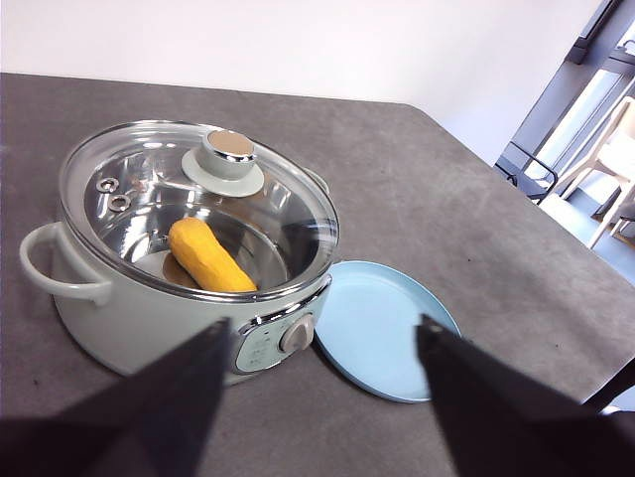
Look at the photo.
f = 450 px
Quick one: lateral offset from the jaws to the yellow-orange corn at x=209, y=257, in m?

0.105 m to the left to line up with the yellow-orange corn at x=209, y=257.

Distance from the jaw tips to the yellow-orange corn at x=209, y=257 along the approach axis, in m?

It's 0.264 m.

